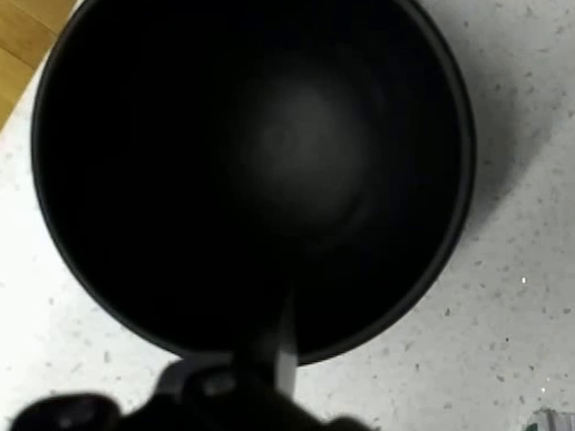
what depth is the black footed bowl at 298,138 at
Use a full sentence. The scene depth at the black footed bowl at 298,138 is 27.6 centimetres.
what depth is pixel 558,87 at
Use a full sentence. The scene depth at pixel 558,87 is 27.2 centimetres.
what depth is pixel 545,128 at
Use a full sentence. The scene depth at pixel 545,128 is 27.5 centimetres.
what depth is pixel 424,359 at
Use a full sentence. The scene depth at pixel 424,359 is 29.4 centimetres.
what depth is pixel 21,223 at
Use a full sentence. The scene depth at pixel 21,223 is 29.9 centimetres.
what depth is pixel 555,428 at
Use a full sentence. The scene depth at pixel 555,428 is 28.9 centimetres.
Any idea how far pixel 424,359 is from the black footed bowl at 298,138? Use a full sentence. The distance of pixel 424,359 from the black footed bowl at 298,138 is about 9.3 centimetres.
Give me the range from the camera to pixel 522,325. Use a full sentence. Pixel 522,325 sits 28.8 centimetres from the camera.
